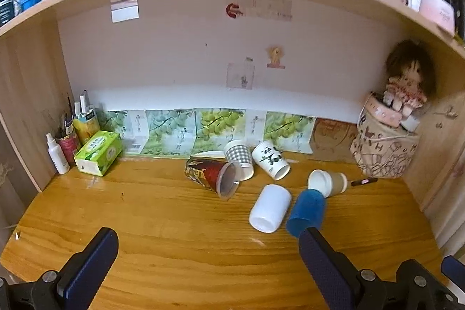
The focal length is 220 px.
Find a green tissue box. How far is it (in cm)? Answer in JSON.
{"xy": [99, 153], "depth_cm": 52.1}
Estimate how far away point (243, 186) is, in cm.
51.1
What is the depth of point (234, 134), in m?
0.653
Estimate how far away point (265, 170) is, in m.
0.521
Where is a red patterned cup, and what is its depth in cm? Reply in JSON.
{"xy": [211, 174], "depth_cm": 45.0}
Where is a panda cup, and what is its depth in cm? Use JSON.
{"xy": [271, 160], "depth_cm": 50.2}
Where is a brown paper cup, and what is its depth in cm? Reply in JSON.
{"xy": [328, 182], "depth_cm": 42.8}
